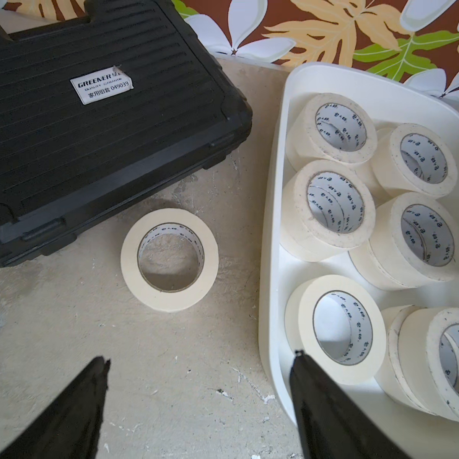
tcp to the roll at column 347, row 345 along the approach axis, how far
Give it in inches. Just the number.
6.9
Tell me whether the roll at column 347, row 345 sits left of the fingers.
no
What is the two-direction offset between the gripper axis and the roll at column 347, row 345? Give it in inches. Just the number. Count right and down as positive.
(7.4, 7.9)
